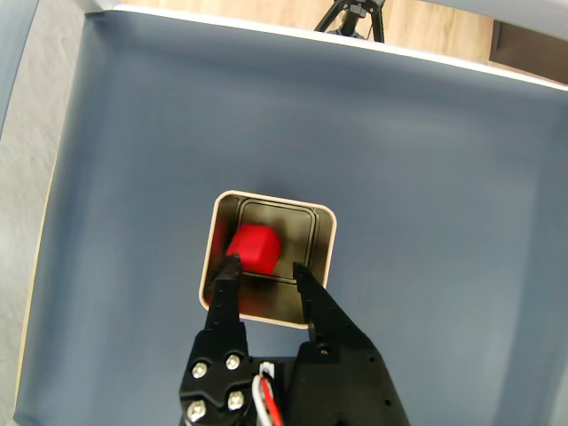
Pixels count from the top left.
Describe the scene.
A black gripper reaches over an open, square metal tin with a red block inside. The tin sits on a blue-grey surface with raised edges. Beyond it, a wood-look floor and part of a black tripod are visible.
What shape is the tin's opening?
It is square with rounded corners.
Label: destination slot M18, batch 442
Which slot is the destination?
The destination is slot M18.
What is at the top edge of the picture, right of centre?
Part of a black tripod
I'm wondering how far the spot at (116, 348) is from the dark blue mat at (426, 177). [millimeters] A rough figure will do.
340
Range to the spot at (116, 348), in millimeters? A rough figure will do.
211
